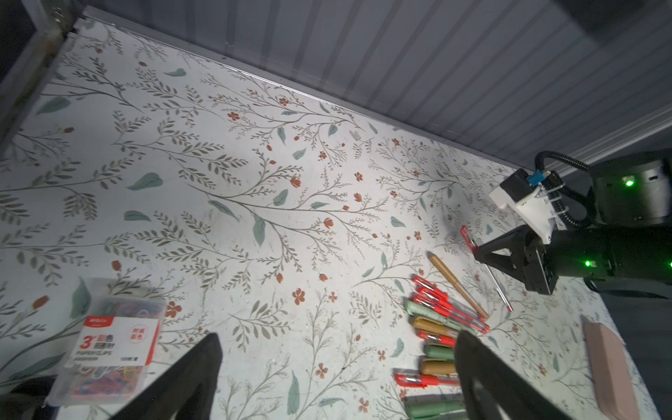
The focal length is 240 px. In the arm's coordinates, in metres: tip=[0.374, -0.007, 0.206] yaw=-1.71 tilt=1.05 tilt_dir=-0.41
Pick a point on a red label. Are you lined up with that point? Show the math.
Red label: pixel (94, 321)
Where the gripper would land if it went straight down: (258, 350)
Error right in the picture ≈ -0.132 m
Error up in the picture ≈ 0.018 m
Picture right, in the arm's axes = (cos(yaw), sin(yaw)) = (cos(-1.71), sin(-1.71)) = (-0.139, -0.990)
Picture up, in the arm's axes = (-sin(yaw), cos(yaw)) = (0.990, -0.139)
Move = error right × picture right + error up × picture up = -0.132 × (-0.139, -0.990) + 0.018 × (0.990, -0.139) = (0.036, 0.128) m
New position = tip + move = (0.374, -0.007) + (0.036, 0.128) = (0.410, 0.121) m
Length of the move = √(0.036² + 0.128²) = 0.133 m
Lined up (within 0.02 m)? 0.133 ≥ 0.02, so no
